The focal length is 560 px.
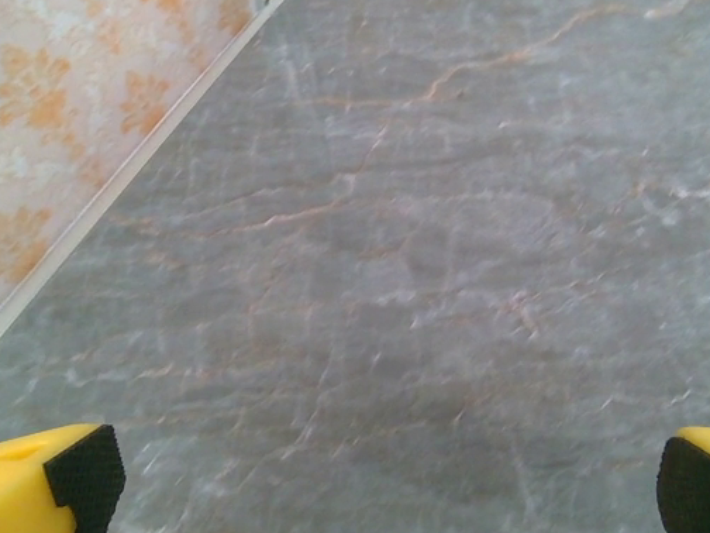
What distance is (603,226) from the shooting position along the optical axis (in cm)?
24.6

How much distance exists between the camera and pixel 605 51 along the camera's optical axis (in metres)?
0.323

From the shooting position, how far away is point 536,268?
0.238m

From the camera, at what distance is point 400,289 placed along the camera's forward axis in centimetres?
24.4

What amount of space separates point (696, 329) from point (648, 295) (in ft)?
0.071

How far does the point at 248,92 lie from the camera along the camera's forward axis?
358mm

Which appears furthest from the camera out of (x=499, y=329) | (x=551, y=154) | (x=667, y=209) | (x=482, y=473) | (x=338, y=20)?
(x=338, y=20)

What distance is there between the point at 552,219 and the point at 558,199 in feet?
0.043

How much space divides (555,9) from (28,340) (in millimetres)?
366

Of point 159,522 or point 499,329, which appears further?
point 499,329

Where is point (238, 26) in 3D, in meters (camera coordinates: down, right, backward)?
(-0.221, -0.107, -0.507)

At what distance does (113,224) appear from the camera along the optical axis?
30.1cm

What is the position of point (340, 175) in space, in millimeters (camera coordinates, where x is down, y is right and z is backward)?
(-49, -8, -295)

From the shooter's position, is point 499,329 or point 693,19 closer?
point 499,329

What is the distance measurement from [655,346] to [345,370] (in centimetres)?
12.1

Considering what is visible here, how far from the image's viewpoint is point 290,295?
253 mm

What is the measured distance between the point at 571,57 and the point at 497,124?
7.7 cm

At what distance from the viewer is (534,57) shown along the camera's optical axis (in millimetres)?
332

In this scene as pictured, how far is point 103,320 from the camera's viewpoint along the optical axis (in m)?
0.262

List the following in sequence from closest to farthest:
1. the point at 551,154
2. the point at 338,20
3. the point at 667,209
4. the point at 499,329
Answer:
the point at 499,329, the point at 667,209, the point at 551,154, the point at 338,20

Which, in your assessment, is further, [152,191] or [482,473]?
[152,191]

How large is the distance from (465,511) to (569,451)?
42mm

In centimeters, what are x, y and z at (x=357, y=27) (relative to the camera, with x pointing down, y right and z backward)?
(-16.9, 0.2, -38.6)
